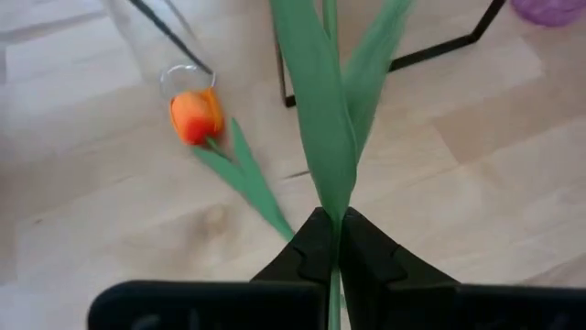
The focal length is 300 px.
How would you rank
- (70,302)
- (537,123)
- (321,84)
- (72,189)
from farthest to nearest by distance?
(537,123)
(72,189)
(70,302)
(321,84)

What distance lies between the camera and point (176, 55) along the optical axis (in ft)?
0.95

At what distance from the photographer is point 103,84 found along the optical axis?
278 mm

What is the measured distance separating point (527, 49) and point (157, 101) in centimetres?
36.8

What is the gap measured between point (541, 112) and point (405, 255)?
296mm

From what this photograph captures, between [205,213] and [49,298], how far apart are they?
0.12 m

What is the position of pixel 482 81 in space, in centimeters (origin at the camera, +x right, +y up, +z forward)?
(18.0, 8.3, 28.2)

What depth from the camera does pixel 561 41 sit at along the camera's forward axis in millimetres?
301

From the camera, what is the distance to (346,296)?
0.08m

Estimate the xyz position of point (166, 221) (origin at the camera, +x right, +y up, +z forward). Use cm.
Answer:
(-10.2, -4.2, 23.3)

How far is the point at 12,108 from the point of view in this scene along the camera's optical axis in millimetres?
267

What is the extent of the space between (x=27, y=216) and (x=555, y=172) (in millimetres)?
437

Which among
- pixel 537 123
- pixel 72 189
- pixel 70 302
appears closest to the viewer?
pixel 70 302

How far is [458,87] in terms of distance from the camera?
0.28 metres

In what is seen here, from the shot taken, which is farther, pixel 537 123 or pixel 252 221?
pixel 537 123

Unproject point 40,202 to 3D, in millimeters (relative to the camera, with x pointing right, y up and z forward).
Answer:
(-207, -28, 237)

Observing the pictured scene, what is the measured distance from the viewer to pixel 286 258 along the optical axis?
0.07 m

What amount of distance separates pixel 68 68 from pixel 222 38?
15.2 cm

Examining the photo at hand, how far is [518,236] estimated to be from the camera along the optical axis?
231mm

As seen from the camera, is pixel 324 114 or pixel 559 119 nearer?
pixel 324 114

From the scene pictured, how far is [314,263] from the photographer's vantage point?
0.210 ft

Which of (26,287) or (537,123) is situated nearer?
(26,287)

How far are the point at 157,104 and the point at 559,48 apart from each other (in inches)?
15.84
